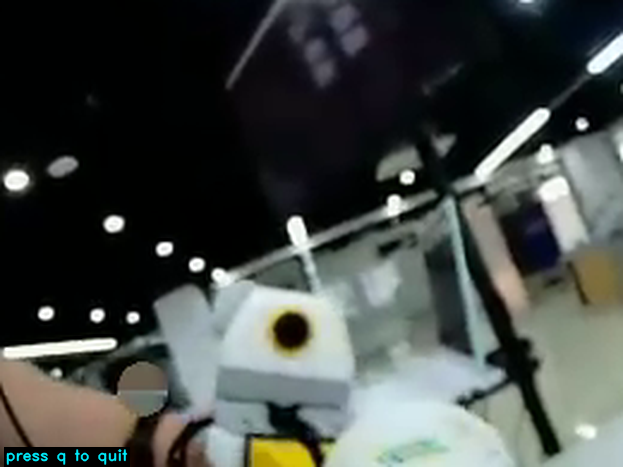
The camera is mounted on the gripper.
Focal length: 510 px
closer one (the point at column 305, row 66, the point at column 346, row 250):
the point at column 305, row 66
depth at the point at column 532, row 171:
501 cm
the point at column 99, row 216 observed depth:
436 cm
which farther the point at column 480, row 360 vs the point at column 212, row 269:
the point at column 212, row 269
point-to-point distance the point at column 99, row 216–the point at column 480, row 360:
432 cm
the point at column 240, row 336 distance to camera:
27 cm
